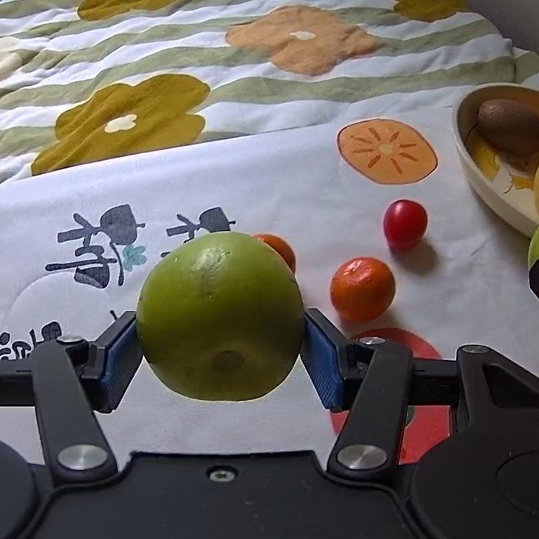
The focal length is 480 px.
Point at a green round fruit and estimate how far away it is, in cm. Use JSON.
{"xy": [221, 307], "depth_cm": 11.9}
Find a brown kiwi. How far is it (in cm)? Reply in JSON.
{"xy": [510, 124], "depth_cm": 33.8}
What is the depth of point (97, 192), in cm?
35.0
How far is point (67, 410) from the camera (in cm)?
7.5
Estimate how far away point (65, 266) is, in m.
0.303
